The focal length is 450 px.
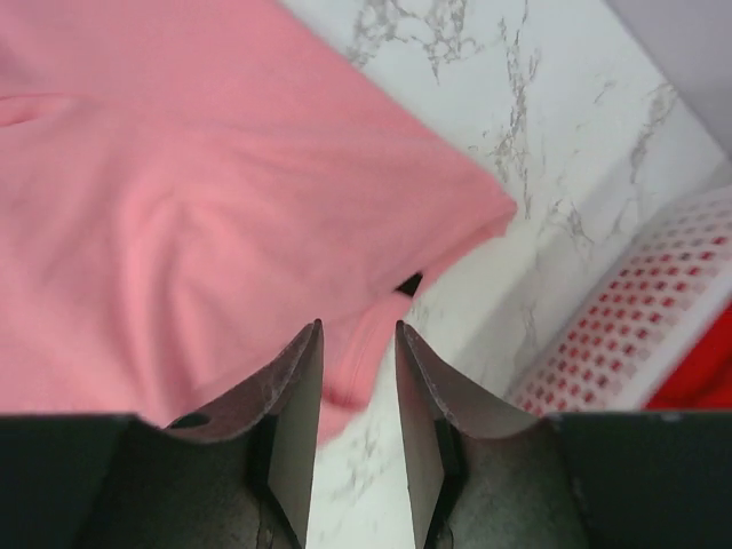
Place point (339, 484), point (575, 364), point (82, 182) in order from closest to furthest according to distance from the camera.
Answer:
point (82, 182) < point (575, 364) < point (339, 484)

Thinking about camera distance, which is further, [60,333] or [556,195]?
[556,195]

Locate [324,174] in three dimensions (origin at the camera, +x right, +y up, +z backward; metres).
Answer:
(-0.022, 0.056, -0.248)

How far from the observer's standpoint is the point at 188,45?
0.224 m

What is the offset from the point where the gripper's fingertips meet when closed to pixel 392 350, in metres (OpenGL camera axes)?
(0.020, -0.026, -0.128)

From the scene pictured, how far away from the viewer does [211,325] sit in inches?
9.70

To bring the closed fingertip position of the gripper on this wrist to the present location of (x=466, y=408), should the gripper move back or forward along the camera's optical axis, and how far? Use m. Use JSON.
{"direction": "back", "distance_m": 0.067}

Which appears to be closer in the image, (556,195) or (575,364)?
(575,364)

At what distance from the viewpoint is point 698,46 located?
10.20 inches

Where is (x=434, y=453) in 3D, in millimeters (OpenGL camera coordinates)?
(12, -30, -76)

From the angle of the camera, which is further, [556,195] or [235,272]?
[556,195]

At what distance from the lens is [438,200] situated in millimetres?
260

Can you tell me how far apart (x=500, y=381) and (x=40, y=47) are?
0.315m

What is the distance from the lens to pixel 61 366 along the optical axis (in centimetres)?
23.1

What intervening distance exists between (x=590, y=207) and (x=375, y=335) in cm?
16.5

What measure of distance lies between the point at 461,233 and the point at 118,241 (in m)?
0.189

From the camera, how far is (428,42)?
25.2 cm

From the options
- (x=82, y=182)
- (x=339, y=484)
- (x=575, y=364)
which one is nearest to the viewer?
(x=82, y=182)

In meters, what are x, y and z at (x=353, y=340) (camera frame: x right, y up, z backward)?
(-0.006, -0.039, -0.268)

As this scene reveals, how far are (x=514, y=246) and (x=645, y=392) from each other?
4.70 inches

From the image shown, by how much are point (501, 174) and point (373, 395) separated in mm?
158

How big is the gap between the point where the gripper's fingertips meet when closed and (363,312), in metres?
0.117

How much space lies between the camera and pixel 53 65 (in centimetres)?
21.2

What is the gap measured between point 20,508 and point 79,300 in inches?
9.19

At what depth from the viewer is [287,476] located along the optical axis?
84 millimetres

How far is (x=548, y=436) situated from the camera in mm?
37

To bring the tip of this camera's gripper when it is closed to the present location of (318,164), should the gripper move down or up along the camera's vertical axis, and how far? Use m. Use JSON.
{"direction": "up", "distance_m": 0.082}
